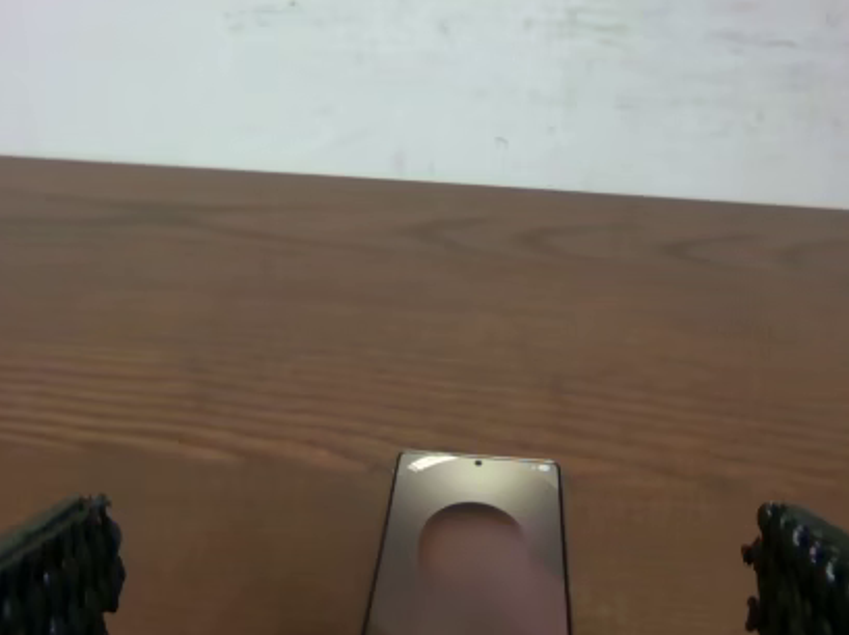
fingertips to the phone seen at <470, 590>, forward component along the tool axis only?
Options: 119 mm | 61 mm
119 mm
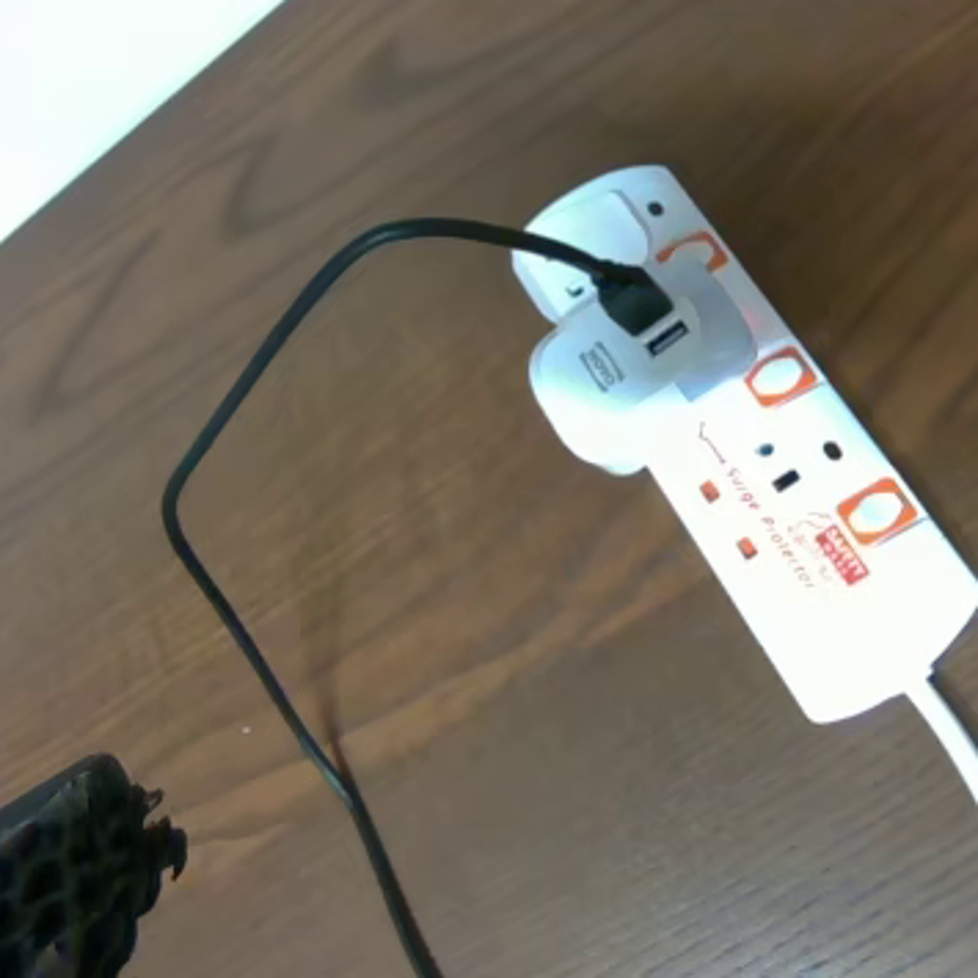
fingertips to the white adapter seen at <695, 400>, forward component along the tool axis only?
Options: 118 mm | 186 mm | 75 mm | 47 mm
186 mm
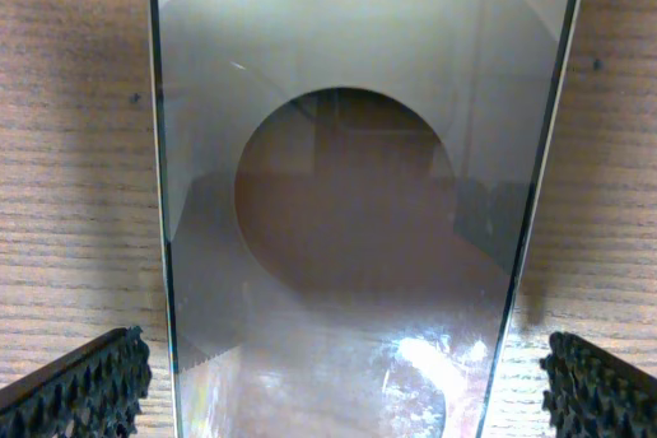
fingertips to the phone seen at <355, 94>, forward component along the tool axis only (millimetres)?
12 mm.
